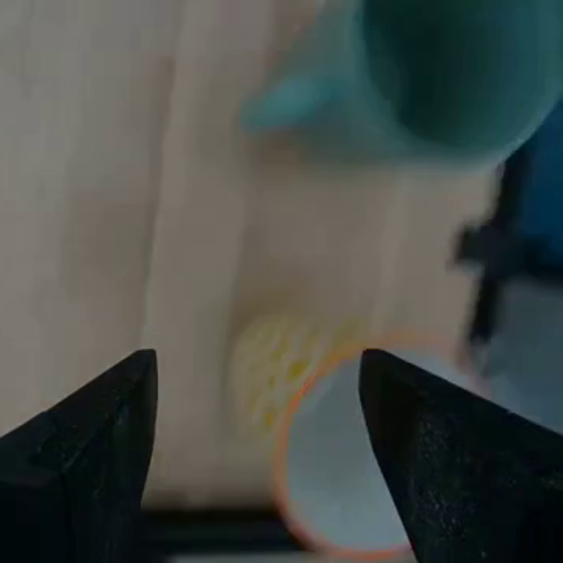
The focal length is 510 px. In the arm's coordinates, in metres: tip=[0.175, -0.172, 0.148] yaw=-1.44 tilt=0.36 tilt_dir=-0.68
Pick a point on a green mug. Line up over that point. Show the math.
Green mug: at (451, 63)
Going straight down, the gripper lands at: (156, 292)
Gap right in the image ~ 0.120 m
Gap up in the image ~ 0.104 m
Image right, in the arm's axes = (cos(yaw), sin(yaw)) = (cos(-1.44), sin(-1.44)) = (0.130, -0.991)
Image up, in the arm's axes = (-sin(yaw), cos(yaw)) = (0.991, 0.130)
Move = gap right * image right + gap up * image up = 0.120 * (0.130, -0.991) + 0.104 * (0.991, 0.130) = (0.119, -0.105) m
Target = tip + move = (0.175, -0.172) + (0.119, -0.105) = (0.294, -0.277) m
Distance to move = sqrt(0.119**2 + (-0.105)**2) = 0.159 m
Lined up already (within 0.02 m)? 0.159 >= 0.02, so no
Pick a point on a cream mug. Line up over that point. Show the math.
Cream mug: at (343, 454)
Going straight down, the gripper lands at: (156, 292)
Gap right in the image ~ 0.055 m
Gap up in the image ~ -0.052 m
Image right, in the arm's axes = (cos(yaw), sin(yaw)) = (cos(-1.44), sin(-1.44)) = (0.130, -0.991)
Image up, in the arm's axes = (-sin(yaw), cos(yaw)) = (0.991, 0.130)
Move = gap right * image right + gap up * image up = 0.055 * (0.130, -0.991) + (-0.052) * (0.991, 0.130) = (-0.044, -0.061) m
Target = tip + move = (0.175, -0.172) + (-0.044, -0.061) = (0.131, -0.233) m
Distance to move = sqrt((-0.044)**2 + (-0.061)**2) = 0.075 m
Lined up already (within 0.02 m)? 0.075 >= 0.02, so no
